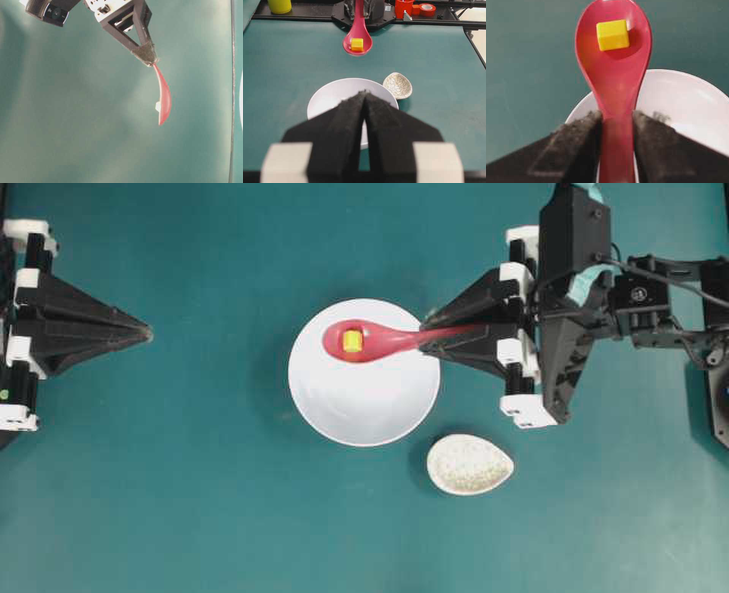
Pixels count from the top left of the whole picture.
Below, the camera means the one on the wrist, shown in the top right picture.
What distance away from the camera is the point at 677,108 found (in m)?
0.357

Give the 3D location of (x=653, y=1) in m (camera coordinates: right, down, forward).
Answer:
(0.053, -0.105, 0.487)

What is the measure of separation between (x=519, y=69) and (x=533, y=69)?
0.053 ft

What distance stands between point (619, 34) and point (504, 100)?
0.941 ft

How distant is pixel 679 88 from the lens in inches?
13.52

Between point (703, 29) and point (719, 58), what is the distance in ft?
0.139

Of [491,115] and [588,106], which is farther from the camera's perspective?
[491,115]

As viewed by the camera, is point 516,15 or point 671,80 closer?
point 671,80

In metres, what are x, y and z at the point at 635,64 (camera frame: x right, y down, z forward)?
(0.012, -0.012, 0.179)

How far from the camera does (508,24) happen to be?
19.85 inches

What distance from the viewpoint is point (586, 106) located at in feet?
1.127

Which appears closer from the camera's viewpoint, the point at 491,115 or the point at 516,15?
the point at 491,115

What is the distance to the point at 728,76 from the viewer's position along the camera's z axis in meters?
0.411

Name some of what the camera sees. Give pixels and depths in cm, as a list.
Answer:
- glossy pink-red spoon (612, 71): 17.9 cm
- yellow hexagonal prism block (611, 34): 18.0 cm
- white bowl (695, 109): 34.6 cm

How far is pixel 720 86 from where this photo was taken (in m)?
0.406

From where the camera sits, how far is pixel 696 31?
451 mm

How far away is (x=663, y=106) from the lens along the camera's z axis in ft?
1.183
